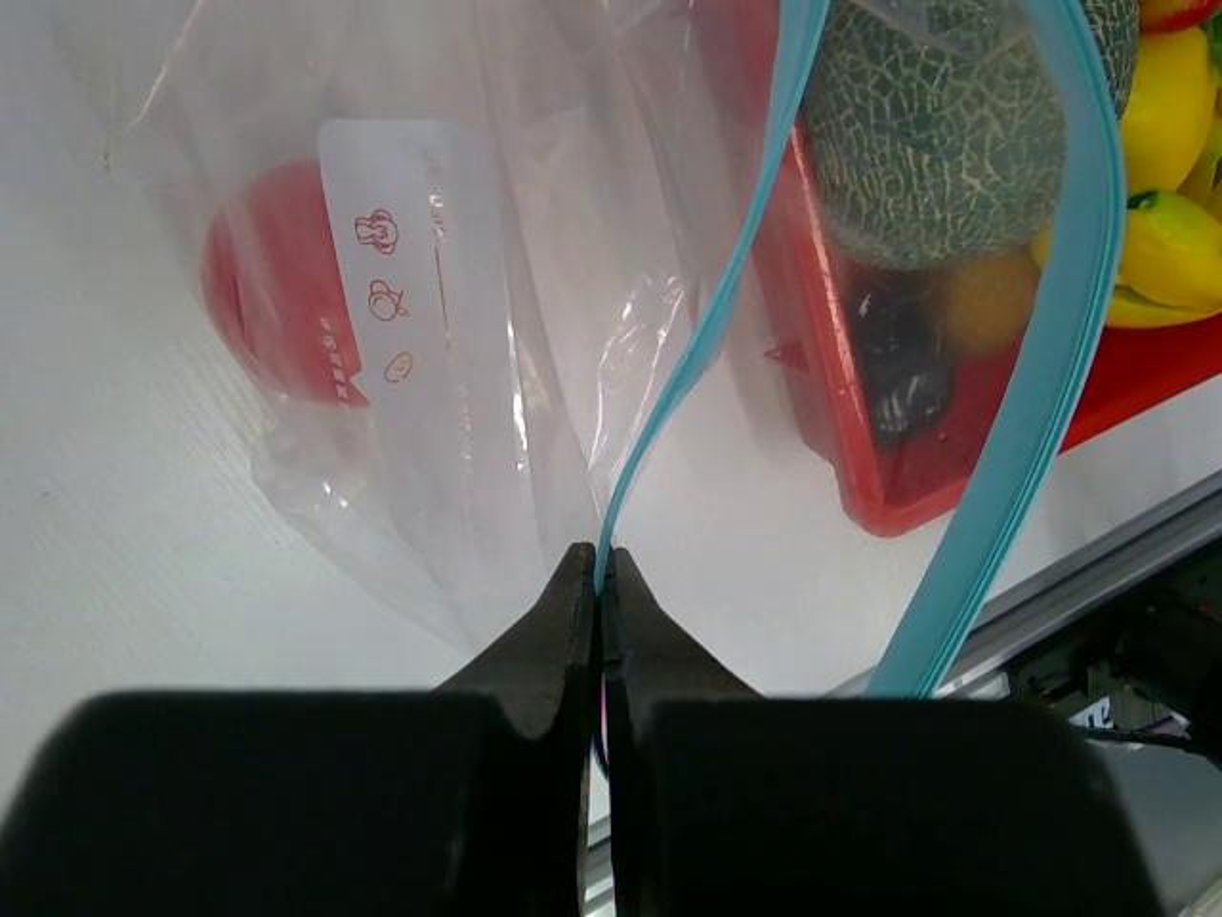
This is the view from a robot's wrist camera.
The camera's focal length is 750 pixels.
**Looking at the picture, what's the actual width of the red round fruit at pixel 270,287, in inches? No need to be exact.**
roughly 2 in

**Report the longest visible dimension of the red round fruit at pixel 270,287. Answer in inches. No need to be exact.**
roughly 3 in

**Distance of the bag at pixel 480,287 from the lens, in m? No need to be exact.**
roughly 0.31 m

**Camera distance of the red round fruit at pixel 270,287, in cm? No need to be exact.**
roughly 28 cm

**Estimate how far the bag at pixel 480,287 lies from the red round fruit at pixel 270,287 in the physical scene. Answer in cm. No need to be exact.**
roughly 8 cm

